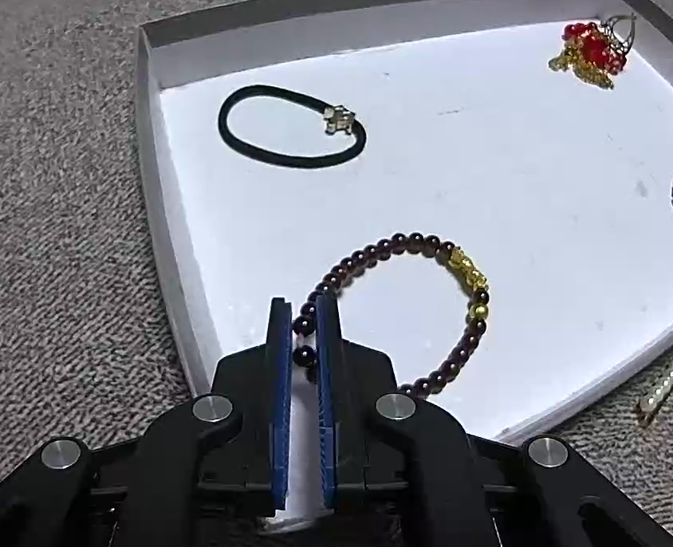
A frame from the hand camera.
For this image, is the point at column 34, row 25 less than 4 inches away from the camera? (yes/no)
No.
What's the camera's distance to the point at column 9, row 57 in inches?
8 inches.
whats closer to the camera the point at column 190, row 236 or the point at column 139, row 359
The point at column 139, row 359.
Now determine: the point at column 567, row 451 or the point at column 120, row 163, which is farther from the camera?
The point at column 120, row 163.
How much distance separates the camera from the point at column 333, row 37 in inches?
8 inches.
